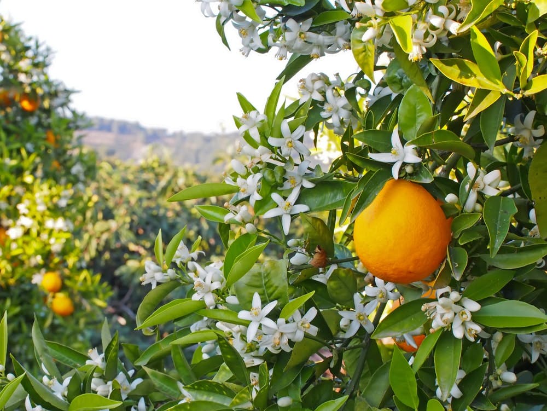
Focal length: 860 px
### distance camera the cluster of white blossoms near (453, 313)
25.8 inches

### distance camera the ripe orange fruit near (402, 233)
26.2 inches

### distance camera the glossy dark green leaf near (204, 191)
30.3 inches

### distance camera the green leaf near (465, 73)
25.5 inches

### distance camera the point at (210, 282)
28.8 inches

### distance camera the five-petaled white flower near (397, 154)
26.1 inches

